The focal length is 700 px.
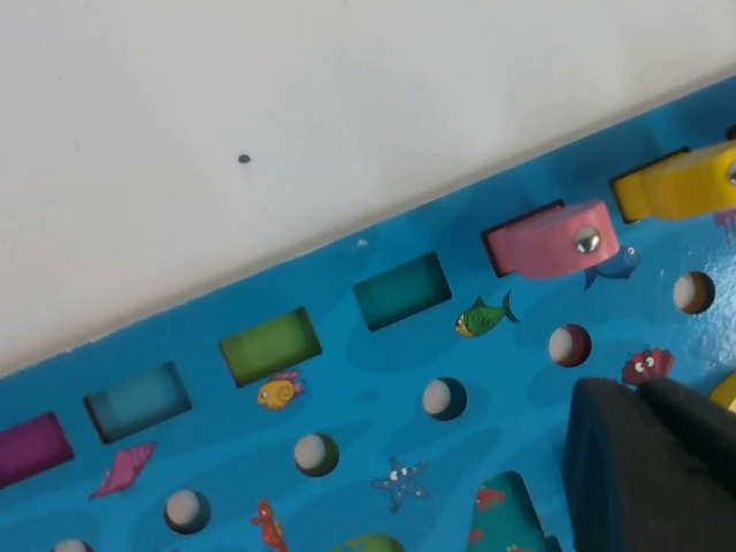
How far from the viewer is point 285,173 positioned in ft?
0.627

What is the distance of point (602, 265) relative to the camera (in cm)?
19.3

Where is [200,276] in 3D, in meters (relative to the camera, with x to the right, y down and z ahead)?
(-0.046, -0.002, 0.190)

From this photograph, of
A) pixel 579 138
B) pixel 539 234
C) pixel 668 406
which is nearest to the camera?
pixel 668 406

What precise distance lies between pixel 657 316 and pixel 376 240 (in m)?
0.081

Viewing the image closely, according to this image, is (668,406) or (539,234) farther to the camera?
(539,234)

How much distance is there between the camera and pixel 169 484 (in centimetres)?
18.4

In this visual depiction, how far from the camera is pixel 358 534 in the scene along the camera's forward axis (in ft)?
0.627

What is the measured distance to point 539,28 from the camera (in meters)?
0.195

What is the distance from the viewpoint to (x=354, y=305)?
0.186 metres

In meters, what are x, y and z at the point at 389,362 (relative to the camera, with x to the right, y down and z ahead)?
(0.005, 0.022, 0.188)

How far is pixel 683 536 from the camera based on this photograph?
66 mm

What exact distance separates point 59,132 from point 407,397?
11.6 cm

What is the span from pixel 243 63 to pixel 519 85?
0.076m

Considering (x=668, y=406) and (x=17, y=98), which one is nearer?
(x=668, y=406)

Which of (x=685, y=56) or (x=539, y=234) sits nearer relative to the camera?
(x=539, y=234)

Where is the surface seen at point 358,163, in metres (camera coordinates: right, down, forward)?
(-0.003, -0.033, 0.193)

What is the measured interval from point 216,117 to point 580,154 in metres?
0.098

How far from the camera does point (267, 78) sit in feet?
0.622

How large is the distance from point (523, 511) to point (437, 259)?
75 millimetres

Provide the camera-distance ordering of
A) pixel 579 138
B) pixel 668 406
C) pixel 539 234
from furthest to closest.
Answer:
pixel 579 138 → pixel 539 234 → pixel 668 406

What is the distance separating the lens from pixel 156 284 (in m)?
0.189

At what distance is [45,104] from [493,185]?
0.396 feet
